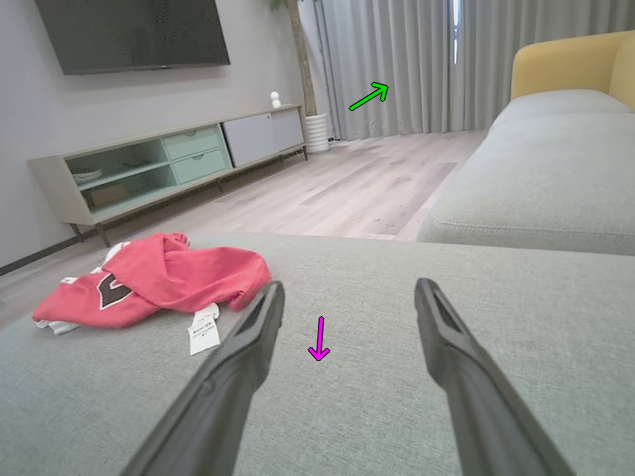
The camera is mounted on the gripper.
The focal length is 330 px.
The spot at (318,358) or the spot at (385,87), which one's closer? The nearer one is the spot at (318,358).
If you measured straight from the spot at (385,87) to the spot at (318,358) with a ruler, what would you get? Approximately 3788 mm.
